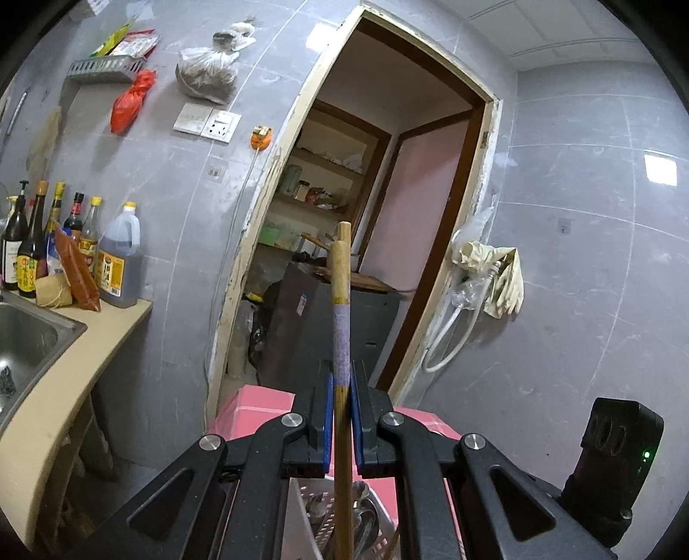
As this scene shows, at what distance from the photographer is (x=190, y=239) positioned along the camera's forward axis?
598 millimetres

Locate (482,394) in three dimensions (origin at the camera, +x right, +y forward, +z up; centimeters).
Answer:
(51.1, 81.1, -34.0)

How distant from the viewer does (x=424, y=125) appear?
1.521 metres

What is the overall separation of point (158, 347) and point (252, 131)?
0.656 meters

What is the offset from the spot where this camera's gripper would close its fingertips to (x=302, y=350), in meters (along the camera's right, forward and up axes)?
(-0.177, 1.090, -0.201)

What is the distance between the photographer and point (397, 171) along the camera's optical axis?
1.770 meters

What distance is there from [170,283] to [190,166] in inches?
12.38

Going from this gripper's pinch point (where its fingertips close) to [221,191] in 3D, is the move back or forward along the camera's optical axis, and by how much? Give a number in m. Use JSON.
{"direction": "forward", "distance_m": 0.461}

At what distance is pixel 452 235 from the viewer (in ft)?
3.088

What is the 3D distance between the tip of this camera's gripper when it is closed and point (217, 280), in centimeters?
63.1

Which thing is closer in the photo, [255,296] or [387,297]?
[387,297]

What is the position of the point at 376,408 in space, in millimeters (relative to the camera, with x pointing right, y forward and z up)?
(12, 85, -37)

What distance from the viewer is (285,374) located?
4.173 ft

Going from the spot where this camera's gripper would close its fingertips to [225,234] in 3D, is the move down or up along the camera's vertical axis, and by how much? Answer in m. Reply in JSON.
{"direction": "up", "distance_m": 0.205}

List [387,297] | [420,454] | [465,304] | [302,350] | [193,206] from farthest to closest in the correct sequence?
1. [387,297]
2. [302,350]
3. [465,304]
4. [193,206]
5. [420,454]

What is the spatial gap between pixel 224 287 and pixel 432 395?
0.899 m

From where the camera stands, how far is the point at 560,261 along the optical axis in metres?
0.632

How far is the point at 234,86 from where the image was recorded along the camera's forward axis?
0.476m

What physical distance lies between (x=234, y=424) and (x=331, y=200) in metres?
1.935

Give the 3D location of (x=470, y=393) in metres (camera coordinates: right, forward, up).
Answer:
(0.482, 0.858, -0.348)

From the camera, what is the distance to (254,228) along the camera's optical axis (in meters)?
0.665

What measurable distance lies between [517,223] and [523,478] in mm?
1045

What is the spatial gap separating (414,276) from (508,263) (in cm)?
64.1

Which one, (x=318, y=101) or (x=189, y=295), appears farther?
(x=318, y=101)

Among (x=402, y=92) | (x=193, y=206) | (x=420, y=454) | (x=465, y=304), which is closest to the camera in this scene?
(x=420, y=454)

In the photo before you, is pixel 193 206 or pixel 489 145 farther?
pixel 489 145

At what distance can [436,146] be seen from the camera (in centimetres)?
140.1
